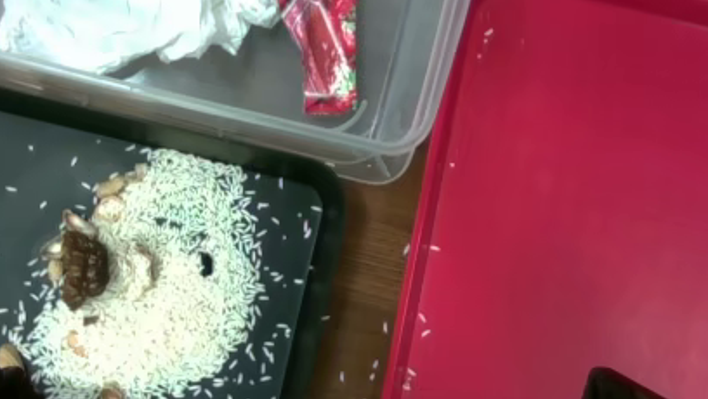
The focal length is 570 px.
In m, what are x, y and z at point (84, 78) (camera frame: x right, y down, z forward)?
(-0.152, -0.068, 0.305)

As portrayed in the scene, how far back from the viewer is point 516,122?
14.38 inches

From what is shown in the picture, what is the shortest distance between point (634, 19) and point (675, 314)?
19.2 cm

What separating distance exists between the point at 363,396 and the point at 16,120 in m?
0.270

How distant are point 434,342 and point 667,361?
150 mm

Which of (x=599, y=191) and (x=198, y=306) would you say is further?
(x=599, y=191)

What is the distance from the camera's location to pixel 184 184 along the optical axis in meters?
0.335

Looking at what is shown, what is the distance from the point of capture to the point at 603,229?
0.368 meters

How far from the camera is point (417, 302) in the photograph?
0.350 metres

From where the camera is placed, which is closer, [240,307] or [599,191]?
[240,307]

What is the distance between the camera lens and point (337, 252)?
0.331m

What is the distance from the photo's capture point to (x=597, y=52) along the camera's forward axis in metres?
0.375

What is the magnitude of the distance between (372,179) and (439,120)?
54 mm

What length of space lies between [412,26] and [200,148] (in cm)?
15.1

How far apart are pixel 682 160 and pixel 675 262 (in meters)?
0.066

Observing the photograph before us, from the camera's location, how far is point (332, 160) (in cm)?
34.0

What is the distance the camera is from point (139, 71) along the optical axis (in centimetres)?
33.2

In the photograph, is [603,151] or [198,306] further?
[603,151]

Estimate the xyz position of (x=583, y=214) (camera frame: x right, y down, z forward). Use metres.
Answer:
(0.145, 0.009, 0.368)

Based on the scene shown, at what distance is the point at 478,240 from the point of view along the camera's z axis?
0.358 m

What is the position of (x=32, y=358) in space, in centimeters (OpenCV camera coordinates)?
(-19.1, 9.4, 31.9)
